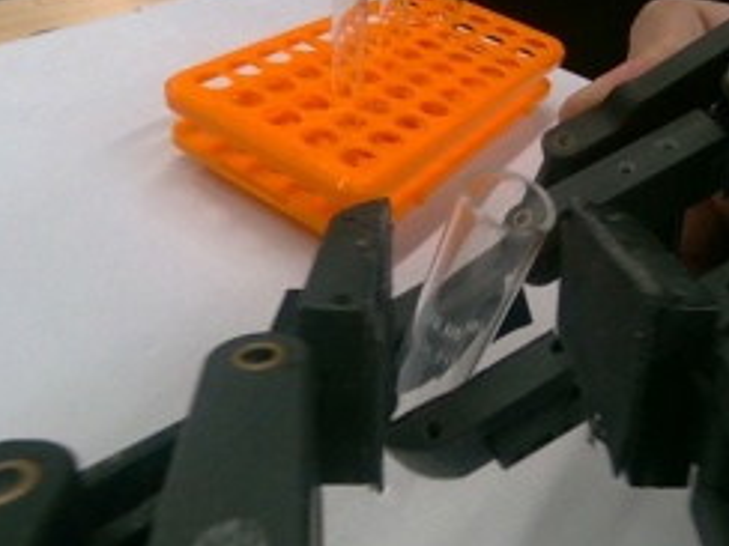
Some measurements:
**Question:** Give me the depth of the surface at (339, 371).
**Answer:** 79 mm.

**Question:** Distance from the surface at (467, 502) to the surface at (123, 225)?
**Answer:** 196 mm.

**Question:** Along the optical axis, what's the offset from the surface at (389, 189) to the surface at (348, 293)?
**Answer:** -209 mm.

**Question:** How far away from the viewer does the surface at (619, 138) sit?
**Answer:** 136 mm.

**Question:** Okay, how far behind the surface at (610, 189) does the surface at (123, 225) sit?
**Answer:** 179 mm.

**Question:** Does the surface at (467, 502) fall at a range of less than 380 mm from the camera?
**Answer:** Yes.

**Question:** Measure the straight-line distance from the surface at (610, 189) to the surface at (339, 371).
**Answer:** 78 mm.

